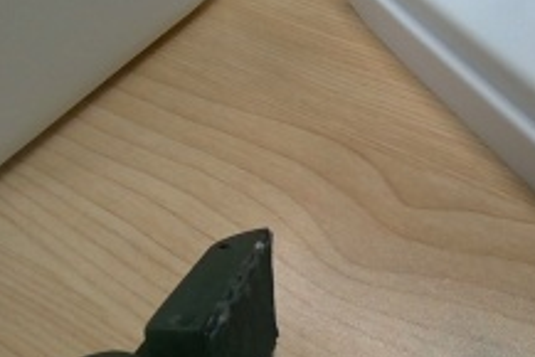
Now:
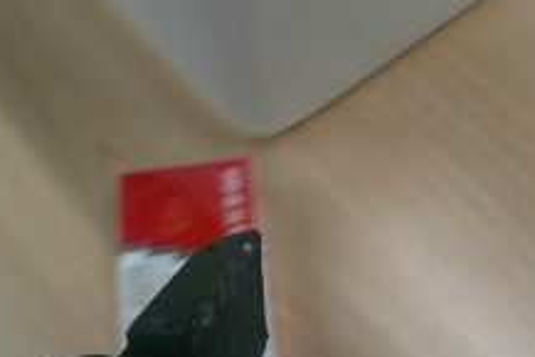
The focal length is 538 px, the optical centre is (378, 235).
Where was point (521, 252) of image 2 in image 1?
[206, 229]
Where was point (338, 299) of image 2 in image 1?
[2, 336]
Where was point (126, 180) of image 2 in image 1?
out of view
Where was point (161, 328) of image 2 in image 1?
on the gripper
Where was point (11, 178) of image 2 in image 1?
out of view
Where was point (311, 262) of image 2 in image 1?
out of view
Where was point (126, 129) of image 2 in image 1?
out of view
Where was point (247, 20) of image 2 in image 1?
out of view
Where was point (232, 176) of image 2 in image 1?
out of view
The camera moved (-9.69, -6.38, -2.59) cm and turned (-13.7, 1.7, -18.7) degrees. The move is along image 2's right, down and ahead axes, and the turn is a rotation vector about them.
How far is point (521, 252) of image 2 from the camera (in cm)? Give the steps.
In image 1: (206, 229)
Lens distortion: small
With the camera's turn undone = (206, 229) rotated by (13.7, -1.7, 18.7) degrees = (214, 37)
Parallax in x = 214 - 521 = -307 px
Pixels from centre = 214 - 378 = -164 px
Depth = (focal length * move right - pixels from centre * move ahead) / parallax = (538 * (-9.69) - (-164) * (-2.59)) / (-307) = (-5213.22 - 424.76) / (-307) = -5637.98 / (-307) = 18.4 cm
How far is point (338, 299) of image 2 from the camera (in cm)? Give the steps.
In image 1: (2, 336)
Lens distortion: small
With the camera's turn undone = (2, 336) rotated by (13.7, -1.7, 18.7) degrees = (-18, 77)
Parallax in x = -18 - 338 = -356 px
Pixels from centre = -18 - 378 = -396 px
Depth = (focal length * move right - pixels from centre * move ahead) / parallax = (538 * (-9.69) - (-396) * (-2.59)) / (-356) = (-5213.22 - 1025.64) / (-356) = -6238.86 / (-356) = 17.5 cm
